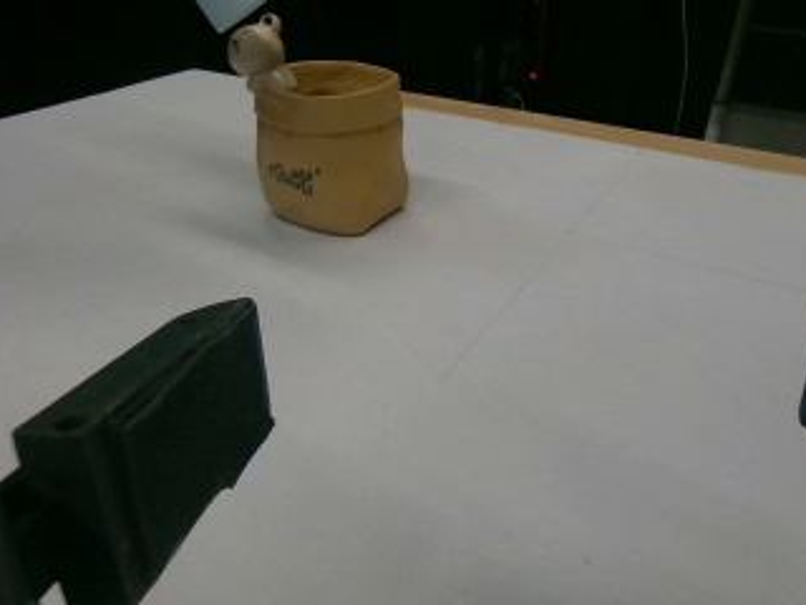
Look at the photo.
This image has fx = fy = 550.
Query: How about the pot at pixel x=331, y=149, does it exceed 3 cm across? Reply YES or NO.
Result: YES
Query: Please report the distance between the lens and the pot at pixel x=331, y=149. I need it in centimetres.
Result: Looks like 27.4 cm.
